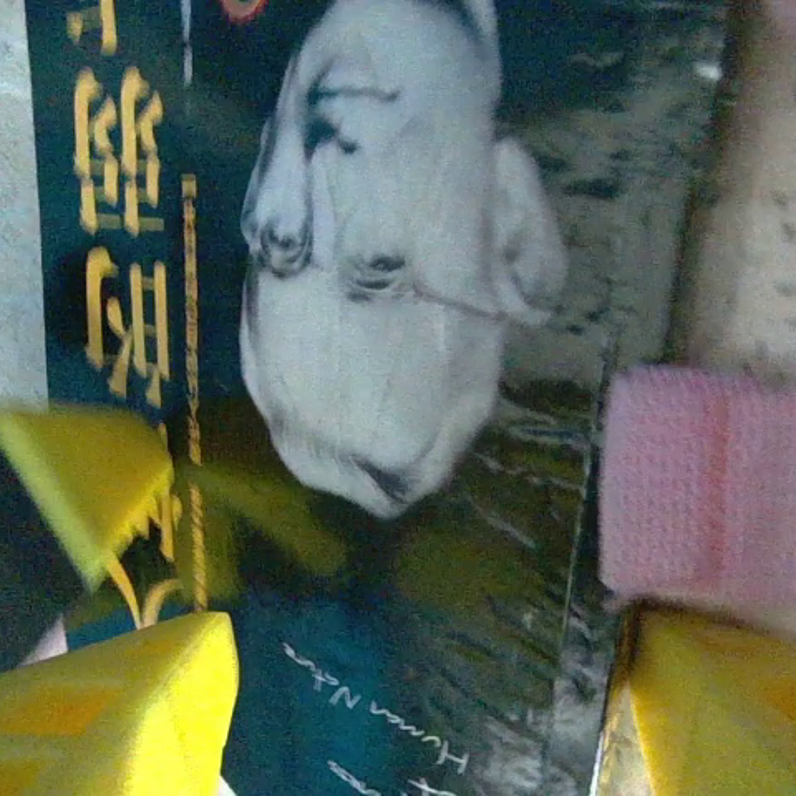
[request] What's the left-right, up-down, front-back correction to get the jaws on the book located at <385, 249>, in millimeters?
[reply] left by 7 mm, up by 50 mm and forward by 29 mm
